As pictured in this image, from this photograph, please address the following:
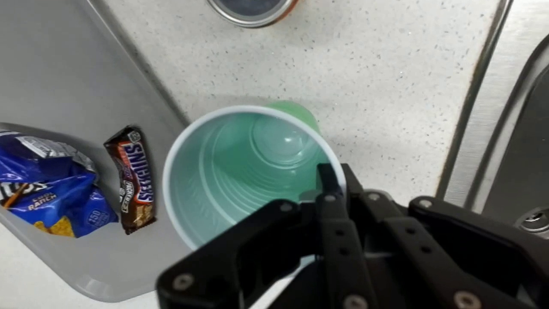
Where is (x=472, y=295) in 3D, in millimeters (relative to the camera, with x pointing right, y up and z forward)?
(43, -32, 70)

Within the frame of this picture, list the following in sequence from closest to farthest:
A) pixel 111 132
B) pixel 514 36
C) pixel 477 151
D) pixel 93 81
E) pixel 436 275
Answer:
pixel 436 275 → pixel 514 36 → pixel 477 151 → pixel 93 81 → pixel 111 132

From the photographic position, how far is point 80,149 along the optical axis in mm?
345

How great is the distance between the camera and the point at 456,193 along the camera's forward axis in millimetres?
304

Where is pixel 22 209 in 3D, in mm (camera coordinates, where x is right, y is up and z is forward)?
(-236, -54, 290)

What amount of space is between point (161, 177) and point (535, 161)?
0.367m

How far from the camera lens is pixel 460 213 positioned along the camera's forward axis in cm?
11.3

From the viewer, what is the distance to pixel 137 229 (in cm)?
35.5

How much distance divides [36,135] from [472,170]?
45.1 cm

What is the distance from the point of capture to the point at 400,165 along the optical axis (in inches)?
11.84

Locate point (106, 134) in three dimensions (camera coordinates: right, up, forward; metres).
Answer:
(-0.181, 0.017, 0.331)

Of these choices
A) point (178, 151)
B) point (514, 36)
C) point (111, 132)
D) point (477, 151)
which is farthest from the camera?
point (111, 132)

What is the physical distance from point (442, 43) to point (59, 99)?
36.2 centimetres

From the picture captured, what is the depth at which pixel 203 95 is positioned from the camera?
298mm

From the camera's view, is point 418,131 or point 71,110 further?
point 71,110

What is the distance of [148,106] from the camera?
0.308 m

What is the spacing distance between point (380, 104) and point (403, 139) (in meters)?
0.041

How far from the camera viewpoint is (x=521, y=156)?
27.9 centimetres

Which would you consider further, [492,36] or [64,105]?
[64,105]

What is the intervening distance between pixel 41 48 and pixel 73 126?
8.0 cm

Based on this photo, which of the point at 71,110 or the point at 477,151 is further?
the point at 71,110

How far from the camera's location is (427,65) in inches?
10.12

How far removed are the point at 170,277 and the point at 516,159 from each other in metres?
0.314
